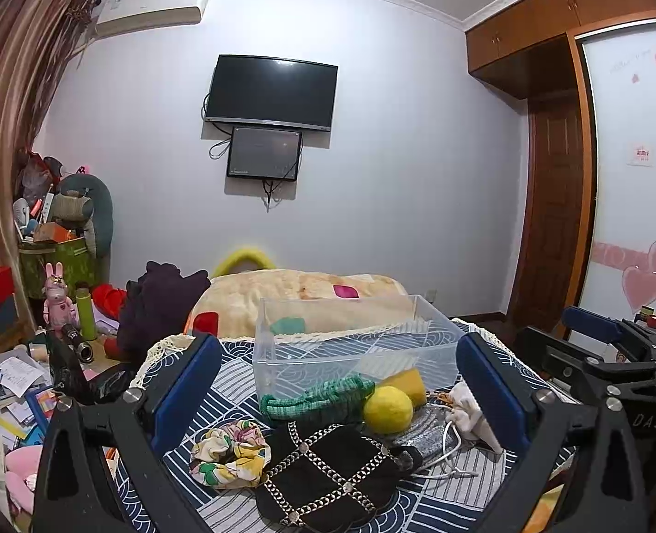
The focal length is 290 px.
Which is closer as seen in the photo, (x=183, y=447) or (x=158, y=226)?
(x=183, y=447)

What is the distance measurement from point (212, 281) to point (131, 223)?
939 mm

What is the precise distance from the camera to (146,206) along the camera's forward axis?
1.406 m

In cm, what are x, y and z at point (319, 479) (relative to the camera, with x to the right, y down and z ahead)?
(-0.8, 16.2, 17.2)

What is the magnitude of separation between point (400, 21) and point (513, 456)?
2.351 meters

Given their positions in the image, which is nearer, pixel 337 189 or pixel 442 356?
pixel 442 356

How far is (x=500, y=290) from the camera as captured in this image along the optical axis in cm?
220.2

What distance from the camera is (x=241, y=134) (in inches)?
54.51

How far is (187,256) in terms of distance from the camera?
154.5 centimetres

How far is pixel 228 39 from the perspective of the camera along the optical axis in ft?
4.110

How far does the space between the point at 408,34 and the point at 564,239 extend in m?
1.901

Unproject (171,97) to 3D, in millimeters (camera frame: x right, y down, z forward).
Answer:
(-942, -979, 1276)

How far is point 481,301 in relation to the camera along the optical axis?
2.171m

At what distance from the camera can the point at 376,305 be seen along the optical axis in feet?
1.468

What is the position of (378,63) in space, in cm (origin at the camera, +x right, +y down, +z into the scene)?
(32.3, -133.5, 150.2)

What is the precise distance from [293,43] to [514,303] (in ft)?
8.646

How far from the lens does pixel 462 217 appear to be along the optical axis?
191.4 centimetres

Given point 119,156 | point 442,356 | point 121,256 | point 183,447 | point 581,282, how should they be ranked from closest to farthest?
point 183,447 → point 442,356 → point 581,282 → point 119,156 → point 121,256

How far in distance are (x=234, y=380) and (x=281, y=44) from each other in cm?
181.9

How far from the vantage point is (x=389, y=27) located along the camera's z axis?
1440mm

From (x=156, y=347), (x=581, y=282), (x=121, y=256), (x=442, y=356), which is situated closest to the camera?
(x=442, y=356)

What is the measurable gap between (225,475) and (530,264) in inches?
97.83

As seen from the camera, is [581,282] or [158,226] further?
[158,226]
